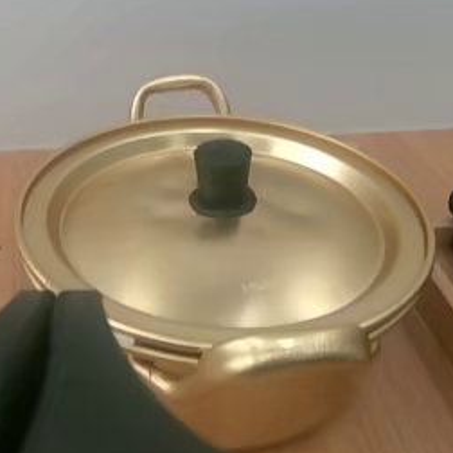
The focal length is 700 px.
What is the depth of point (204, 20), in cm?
46.6
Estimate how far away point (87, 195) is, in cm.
31.4
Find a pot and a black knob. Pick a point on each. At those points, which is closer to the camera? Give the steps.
Pot: pixel (279, 398), depth ≈ 24.6 cm
Black knob: pixel (222, 178), depth ≈ 27.7 cm
Depths: 24.6 < 27.7
Closer to the camera: pot
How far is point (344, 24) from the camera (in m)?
0.475
